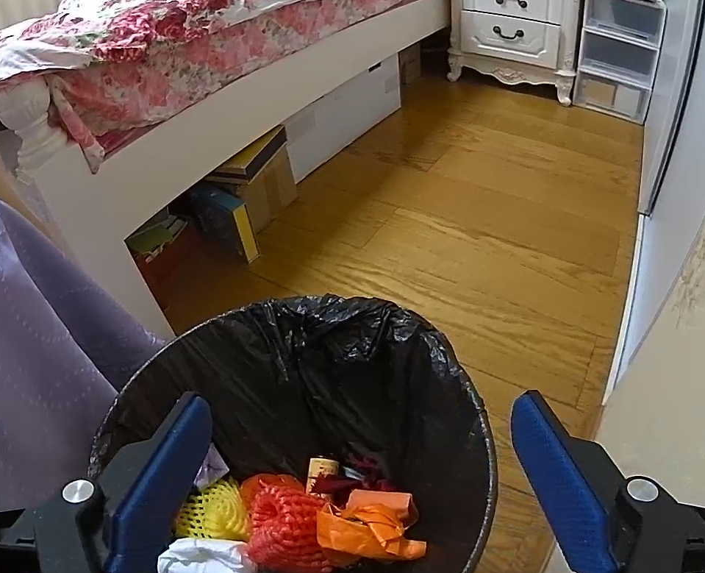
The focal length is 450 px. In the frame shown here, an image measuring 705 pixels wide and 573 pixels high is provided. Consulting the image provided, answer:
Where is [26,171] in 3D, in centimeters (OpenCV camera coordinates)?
(-51.3, -17.7, 56.0)

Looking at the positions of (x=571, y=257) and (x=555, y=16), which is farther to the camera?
(x=555, y=16)

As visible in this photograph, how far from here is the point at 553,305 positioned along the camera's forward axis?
90.0 centimetres

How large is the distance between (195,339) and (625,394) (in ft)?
1.755

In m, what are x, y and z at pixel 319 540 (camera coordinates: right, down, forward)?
(-0.021, 0.156, 0.248)

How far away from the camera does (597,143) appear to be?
1349mm

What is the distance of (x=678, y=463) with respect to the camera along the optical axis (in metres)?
0.246

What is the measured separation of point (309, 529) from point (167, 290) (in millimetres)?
884

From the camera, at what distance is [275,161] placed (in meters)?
1.089

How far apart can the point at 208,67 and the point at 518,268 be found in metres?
0.800

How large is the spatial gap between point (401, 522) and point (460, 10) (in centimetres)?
180.8

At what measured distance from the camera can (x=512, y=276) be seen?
0.969 m

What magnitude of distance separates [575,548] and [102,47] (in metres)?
0.787

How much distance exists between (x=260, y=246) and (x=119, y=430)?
849mm

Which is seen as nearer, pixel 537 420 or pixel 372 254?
pixel 537 420

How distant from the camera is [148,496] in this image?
0.075 metres

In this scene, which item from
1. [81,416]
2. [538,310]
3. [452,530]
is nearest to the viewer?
[452,530]

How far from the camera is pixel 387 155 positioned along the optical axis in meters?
1.356

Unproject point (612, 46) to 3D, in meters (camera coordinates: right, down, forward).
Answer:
(0.981, -0.908, 1.335)

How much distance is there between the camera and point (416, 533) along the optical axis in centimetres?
26.2

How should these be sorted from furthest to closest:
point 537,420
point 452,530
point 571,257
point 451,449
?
point 571,257
point 451,449
point 452,530
point 537,420

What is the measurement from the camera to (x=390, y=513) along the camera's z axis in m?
0.254
